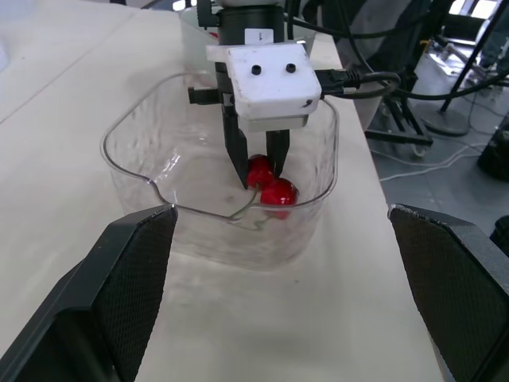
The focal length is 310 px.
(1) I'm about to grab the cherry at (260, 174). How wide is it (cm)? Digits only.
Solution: 2.1
